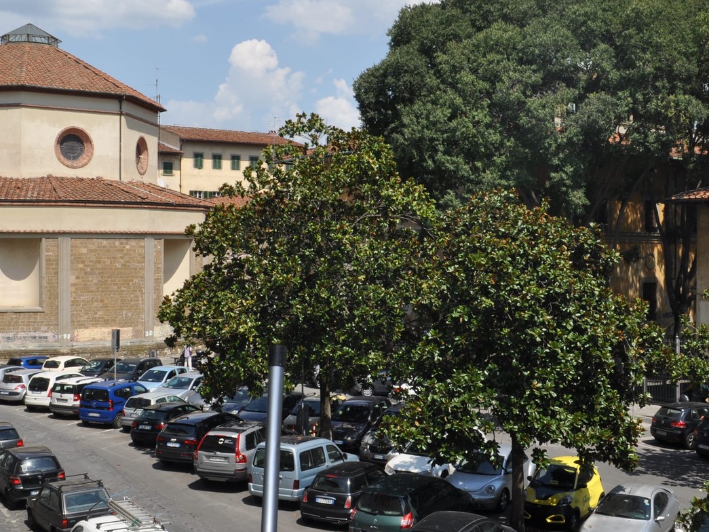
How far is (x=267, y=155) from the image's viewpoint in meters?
26.1

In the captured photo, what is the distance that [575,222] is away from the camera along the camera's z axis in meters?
44.5

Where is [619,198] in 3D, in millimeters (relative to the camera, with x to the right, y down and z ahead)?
(13704, -3510, 48598)

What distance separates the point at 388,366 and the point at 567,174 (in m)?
19.4

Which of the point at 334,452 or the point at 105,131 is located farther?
the point at 105,131

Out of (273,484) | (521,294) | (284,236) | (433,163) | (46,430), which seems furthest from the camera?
(433,163)

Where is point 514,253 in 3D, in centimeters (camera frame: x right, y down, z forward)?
(321, -26, 1880)

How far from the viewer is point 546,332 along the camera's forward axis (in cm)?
1798

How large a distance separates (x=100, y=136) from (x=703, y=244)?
105ft

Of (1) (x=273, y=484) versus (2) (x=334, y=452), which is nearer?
(1) (x=273, y=484)

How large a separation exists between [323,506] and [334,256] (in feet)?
23.4

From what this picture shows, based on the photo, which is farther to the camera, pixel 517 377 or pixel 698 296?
pixel 698 296

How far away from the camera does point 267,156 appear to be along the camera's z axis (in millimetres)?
25992

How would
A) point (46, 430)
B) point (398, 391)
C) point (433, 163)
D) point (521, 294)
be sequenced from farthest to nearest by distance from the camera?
point (433, 163) > point (46, 430) > point (398, 391) > point (521, 294)

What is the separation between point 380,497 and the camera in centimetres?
1863

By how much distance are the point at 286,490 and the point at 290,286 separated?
18.4ft

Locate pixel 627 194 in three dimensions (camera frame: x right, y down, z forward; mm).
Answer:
(13721, -3605, 47096)

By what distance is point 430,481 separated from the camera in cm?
1944

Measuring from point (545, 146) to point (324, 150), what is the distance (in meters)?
16.1

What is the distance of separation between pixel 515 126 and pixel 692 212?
15.4 metres

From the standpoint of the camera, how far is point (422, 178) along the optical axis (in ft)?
140

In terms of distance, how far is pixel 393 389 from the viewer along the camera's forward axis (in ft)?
73.7

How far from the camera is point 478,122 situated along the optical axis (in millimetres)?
40409
